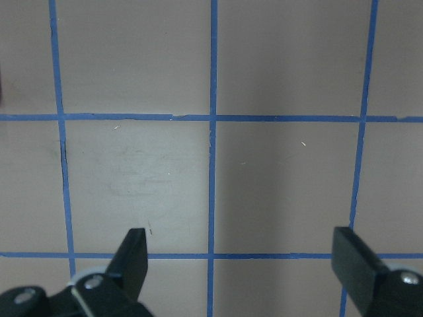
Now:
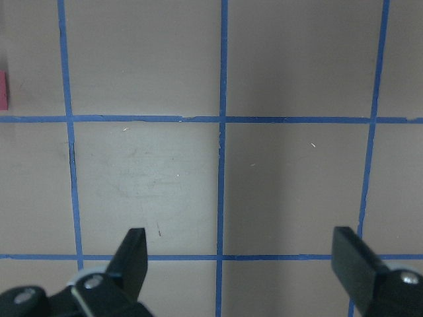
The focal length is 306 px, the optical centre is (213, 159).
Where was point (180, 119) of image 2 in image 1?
[170, 118]
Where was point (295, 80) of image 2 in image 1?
[285, 79]
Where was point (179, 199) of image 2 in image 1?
[170, 197]
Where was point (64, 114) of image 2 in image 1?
[55, 112]
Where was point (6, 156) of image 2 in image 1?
out of view
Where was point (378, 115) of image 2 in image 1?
[368, 114]
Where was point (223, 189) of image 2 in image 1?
[214, 188]
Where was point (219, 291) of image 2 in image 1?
[211, 290]
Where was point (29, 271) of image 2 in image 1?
[21, 269]
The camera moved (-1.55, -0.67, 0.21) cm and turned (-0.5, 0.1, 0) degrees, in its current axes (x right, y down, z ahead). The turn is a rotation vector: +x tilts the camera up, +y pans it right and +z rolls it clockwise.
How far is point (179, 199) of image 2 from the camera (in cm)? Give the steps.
Same point in image 1: (170, 197)
Lens distortion: small
Corrected for the turn = (170, 197) rotated by (0.5, -0.1, 0) degrees = (170, 194)
Parallax in x = 170 − 179 = -9 px, too small to triangulate
Depth by eye ≈ 50.2 cm
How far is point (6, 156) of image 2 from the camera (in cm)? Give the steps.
Same point in image 1: out of view, so can't triangulate
Depth by eye ≈ 48.5 cm
